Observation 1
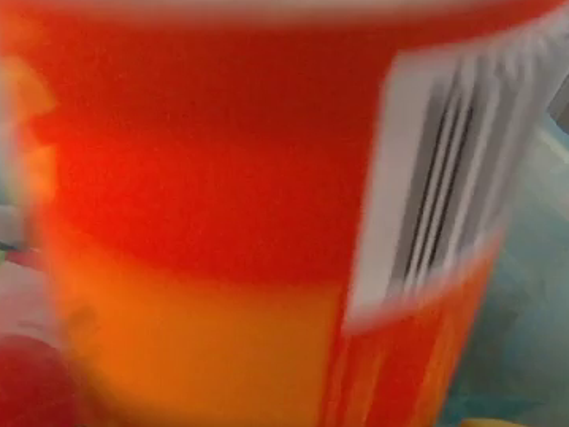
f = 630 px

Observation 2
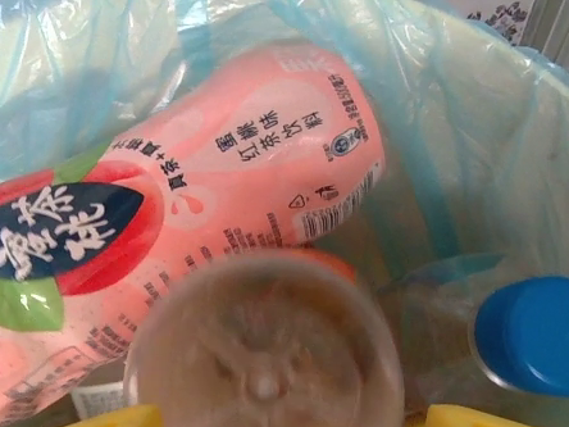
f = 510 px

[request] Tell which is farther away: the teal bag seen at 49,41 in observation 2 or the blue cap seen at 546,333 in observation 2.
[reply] the teal bag
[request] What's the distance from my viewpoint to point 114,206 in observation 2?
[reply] 13.9 centimetres
